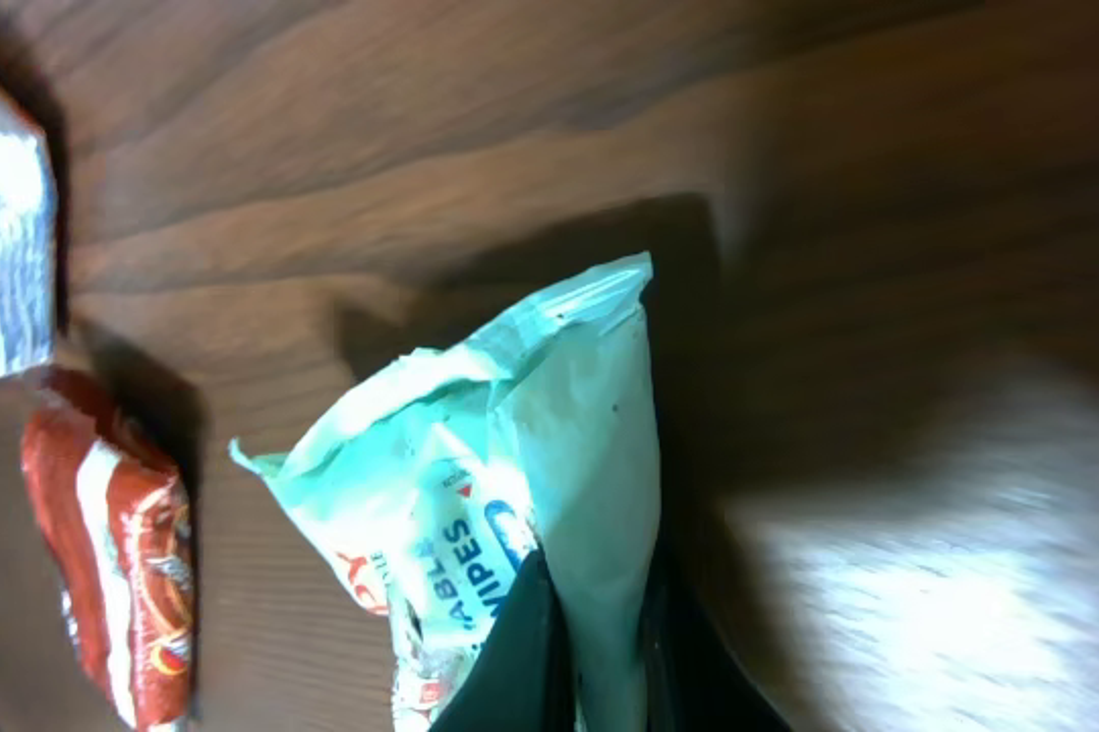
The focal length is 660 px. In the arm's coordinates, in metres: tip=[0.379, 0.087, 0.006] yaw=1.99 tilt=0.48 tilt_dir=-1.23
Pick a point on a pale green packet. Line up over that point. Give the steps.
Pale green packet: at (509, 415)
Spot straight below the gripper: (636, 540)
Error right in the image ≈ -0.007 m
Error up in the image ≈ 0.031 m
Image right, in the arm's axes = (cos(yaw), sin(yaw)) = (cos(1.99), sin(1.99)) = (-0.407, 0.913)
Image up, in the arm's axes = (-sin(yaw), cos(yaw)) = (-0.913, -0.407)
Move = error right · image right + error up · image up = -0.007 · (-0.407, 0.913) + 0.031 · (-0.913, -0.407) = (-0.025, -0.019) m
Target = tip + move = (0.379, 0.087) + (-0.025, -0.019) = (0.354, 0.068) m
Distance to move = √((-0.025)² + (-0.019)²) = 0.031 m
Lined up before moving (within 0.02 m)? 0.031 ≥ 0.02, so no
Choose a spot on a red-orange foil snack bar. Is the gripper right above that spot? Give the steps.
Red-orange foil snack bar: at (108, 495)
Spot straight below the gripper: (636, 540)
Error right in the image ≈ -0.135 m
Error up in the image ≈ -0.025 m (measured in the arm's xy plane; from this camera angle, the point appears above the landing spot)
Image right, in the arm's axes = (cos(yaw), sin(yaw)) = (cos(1.99), sin(1.99)) = (-0.407, 0.913)
Image up, in the arm's axes = (-sin(yaw), cos(yaw)) = (-0.913, -0.407)
Move = error right · image right + error up · image up = -0.135 · (-0.407, 0.913) + (-0.025) · (-0.913, -0.407) = (0.078, -0.113) m
Target = tip + move = (0.379, 0.087) + (0.078, -0.113) = (0.457, -0.026) m
Distance to move = √(0.078² + (-0.113)²) = 0.137 m
Lined up (within 0.02 m)? 0.137 ≥ 0.02, so no
